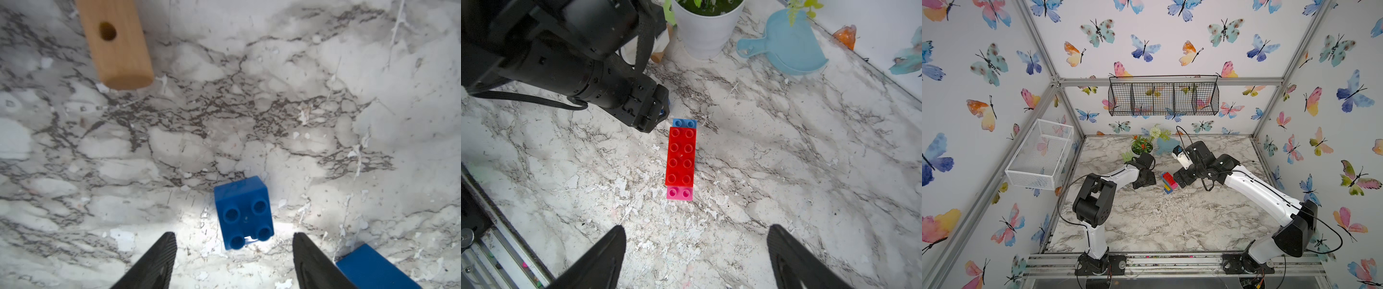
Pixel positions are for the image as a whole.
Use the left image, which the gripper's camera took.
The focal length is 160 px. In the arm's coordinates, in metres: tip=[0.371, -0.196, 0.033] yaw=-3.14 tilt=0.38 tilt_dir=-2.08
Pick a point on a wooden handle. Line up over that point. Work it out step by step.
Wooden handle: at (115, 42)
Going straight down, the gripper lands at: (232, 238)
Offset right in the picture ≈ -0.051 m
Offset up in the picture ≈ 0.094 m
Picture right, in the arm's axes = (cos(yaw), sin(yaw)) = (cos(-3.14), sin(-3.14)) = (-1.000, -0.002)
Picture up, in the arm's axes = (-sin(yaw), cos(yaw)) = (0.002, -1.000)
Move = offset right × picture right + offset up × picture up = -0.051 × (-1.000, -0.002) + 0.094 × (0.002, -1.000) = (0.051, -0.094) m
Goal = tip + move = (0.371, -0.196) + (0.051, -0.094) = (0.422, -0.290) m
Distance to move = √(0.051² + (-0.094)²) = 0.107 m
Lined up already (within 0.02 m)? 0.107 ≥ 0.02, so no
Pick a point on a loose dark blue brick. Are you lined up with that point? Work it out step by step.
Loose dark blue brick: at (243, 213)
Going straight down, the gripper lands at: (232, 238)
Offset right in the picture ≈ 0.006 m
Offset up in the picture ≈ 0.016 m
Picture right, in the arm's axes = (cos(yaw), sin(yaw)) = (cos(-3.14), sin(-3.14)) = (-1.000, -0.002)
Picture up, in the arm's axes = (-sin(yaw), cos(yaw)) = (0.002, -1.000)
Move = offset right × picture right + offset up × picture up = 0.006 × (-1.000, -0.002) + 0.016 × (0.002, -1.000) = (-0.006, -0.016) m
Goal = tip + move = (0.371, -0.196) + (-0.006, -0.016) = (0.365, -0.212) m
Distance to move = √((-0.006)² + (-0.016)²) = 0.017 m
Lined up (within 0.02 m)? 0.017 < 0.02, so yes
